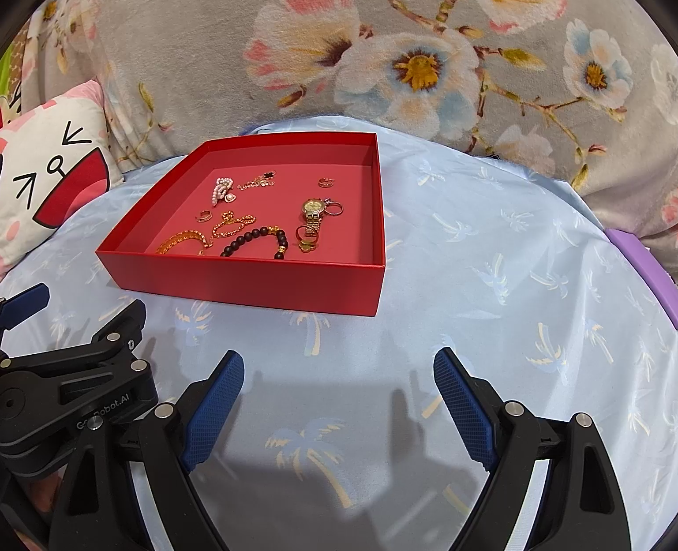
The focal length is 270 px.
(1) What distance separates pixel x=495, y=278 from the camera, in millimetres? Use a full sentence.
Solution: The estimated depth of pixel x=495, y=278 from the camera is 212 mm.
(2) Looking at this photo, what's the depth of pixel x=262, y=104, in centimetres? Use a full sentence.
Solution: The estimated depth of pixel x=262, y=104 from the camera is 37.1 cm.
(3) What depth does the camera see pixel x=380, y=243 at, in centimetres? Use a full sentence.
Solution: The camera is separated from pixel x=380, y=243 by 17.9 cm.
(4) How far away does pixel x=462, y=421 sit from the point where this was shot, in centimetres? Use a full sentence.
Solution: In camera coordinates, pixel x=462, y=421 has a depth of 7.7 cm.
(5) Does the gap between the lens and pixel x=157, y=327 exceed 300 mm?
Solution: No.
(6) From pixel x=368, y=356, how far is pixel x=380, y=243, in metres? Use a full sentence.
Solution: As the crow flies, pixel x=368, y=356 to pixel x=380, y=243 is 0.073 m.
